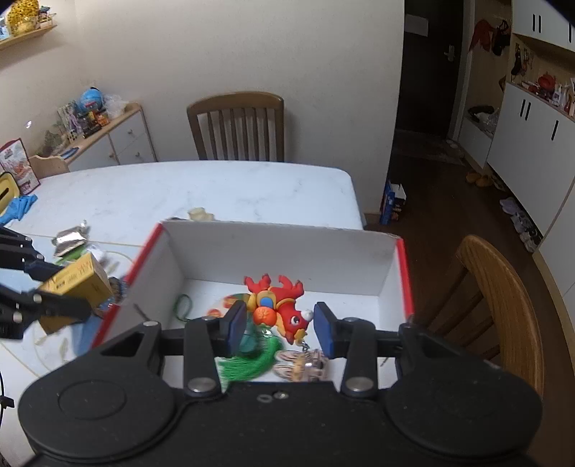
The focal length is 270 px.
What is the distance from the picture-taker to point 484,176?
183.9 centimetres

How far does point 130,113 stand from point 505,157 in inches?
103.40

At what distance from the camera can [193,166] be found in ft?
2.035

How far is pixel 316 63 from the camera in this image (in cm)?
95.9

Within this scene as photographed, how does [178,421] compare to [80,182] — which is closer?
[178,421]

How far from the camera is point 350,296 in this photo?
0.339 m

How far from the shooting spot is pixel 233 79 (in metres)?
1.049

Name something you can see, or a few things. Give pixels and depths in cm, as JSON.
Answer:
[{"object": "green tassel charm", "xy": [252, 362], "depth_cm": 27.2}, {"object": "red box", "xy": [405, 272], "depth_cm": 23.3}, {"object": "red toy fish", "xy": [278, 308], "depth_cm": 14.9}]

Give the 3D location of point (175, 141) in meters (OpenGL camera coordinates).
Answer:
(-0.585, 0.568, -1.305)

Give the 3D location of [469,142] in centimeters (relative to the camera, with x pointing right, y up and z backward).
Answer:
(188.3, 104.0, -206.6)

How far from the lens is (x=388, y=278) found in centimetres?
29.5

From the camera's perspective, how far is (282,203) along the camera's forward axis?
49.2 cm

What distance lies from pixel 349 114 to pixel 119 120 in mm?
1107

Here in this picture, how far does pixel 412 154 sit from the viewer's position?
2173 mm

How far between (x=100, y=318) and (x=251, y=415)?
397mm

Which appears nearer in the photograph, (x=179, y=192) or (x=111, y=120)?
(x=179, y=192)

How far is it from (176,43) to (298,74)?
60.3 cm

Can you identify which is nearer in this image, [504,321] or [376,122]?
[504,321]
